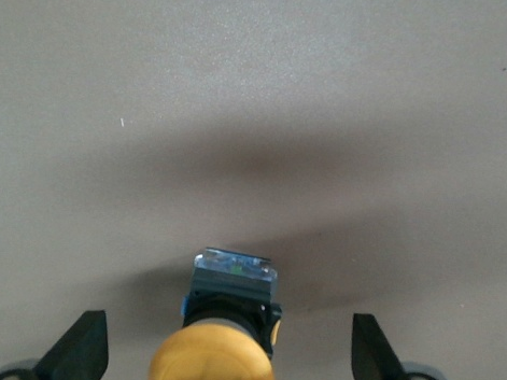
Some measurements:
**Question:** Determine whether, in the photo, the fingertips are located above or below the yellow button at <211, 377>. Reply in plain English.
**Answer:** The fingertips appear above the yellow button at <211, 377> in the photo.

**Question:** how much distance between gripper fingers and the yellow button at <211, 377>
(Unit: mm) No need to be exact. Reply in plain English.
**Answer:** approx 42 mm

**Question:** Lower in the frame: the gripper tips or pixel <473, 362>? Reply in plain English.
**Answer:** In the frame, pixel <473, 362> appears lower than the gripper tips.

